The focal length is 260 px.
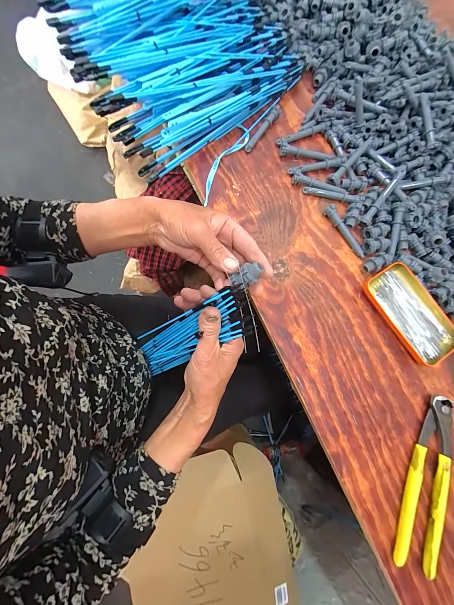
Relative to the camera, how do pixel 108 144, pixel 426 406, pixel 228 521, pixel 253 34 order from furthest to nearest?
pixel 108 144 → pixel 228 521 → pixel 253 34 → pixel 426 406

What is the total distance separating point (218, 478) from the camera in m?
0.573

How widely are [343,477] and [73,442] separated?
317 millimetres

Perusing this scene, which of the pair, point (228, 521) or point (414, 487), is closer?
point (414, 487)

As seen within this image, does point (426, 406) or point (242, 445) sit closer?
point (426, 406)

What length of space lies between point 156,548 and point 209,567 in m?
0.121

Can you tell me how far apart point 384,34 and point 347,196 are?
31.4 centimetres

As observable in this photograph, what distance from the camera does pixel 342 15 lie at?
0.472 m

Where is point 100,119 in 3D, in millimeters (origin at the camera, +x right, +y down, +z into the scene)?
(-559, -807, 1138)

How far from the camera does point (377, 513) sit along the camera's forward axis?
1.065 ft

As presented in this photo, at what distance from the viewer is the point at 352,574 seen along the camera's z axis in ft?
2.359

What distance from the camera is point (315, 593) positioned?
0.712 m

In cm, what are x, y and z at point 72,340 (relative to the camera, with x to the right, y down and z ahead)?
(-16.7, 4.1, 27.9)

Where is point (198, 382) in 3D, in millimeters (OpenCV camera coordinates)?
(-33, 93, 298)

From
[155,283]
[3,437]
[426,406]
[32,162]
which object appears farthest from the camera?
[32,162]

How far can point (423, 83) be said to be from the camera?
1.433 feet

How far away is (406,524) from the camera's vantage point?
0.315m

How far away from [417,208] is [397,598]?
0.520m

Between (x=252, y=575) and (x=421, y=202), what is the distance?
0.817 m

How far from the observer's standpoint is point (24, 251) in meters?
0.324

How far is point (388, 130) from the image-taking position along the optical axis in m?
0.429

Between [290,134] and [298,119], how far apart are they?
48 mm

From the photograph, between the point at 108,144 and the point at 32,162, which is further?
the point at 32,162
